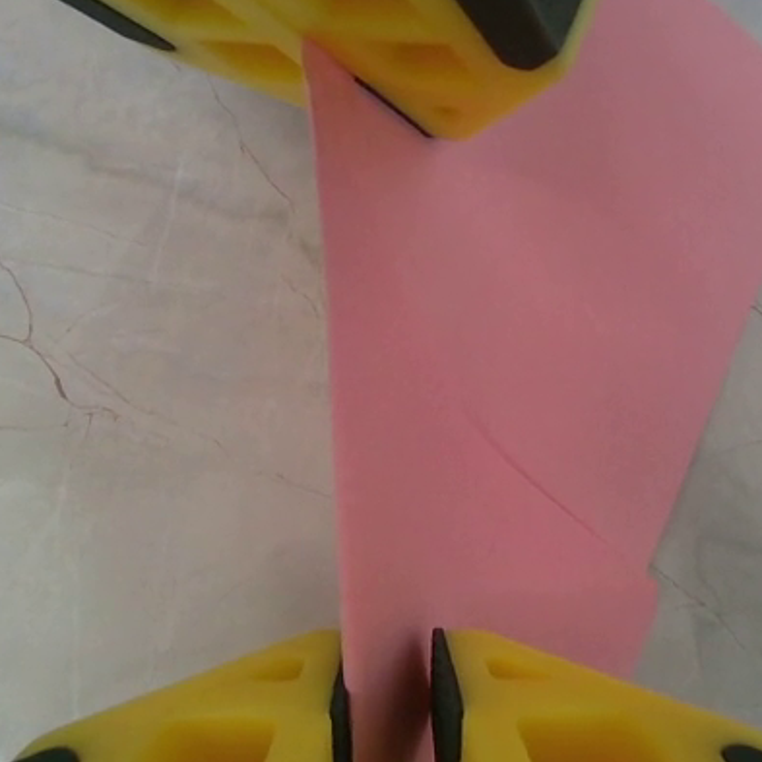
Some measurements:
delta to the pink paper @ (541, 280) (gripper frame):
Right 25 millimeters, then up 30 millimeters, then forward 58 millimeters.
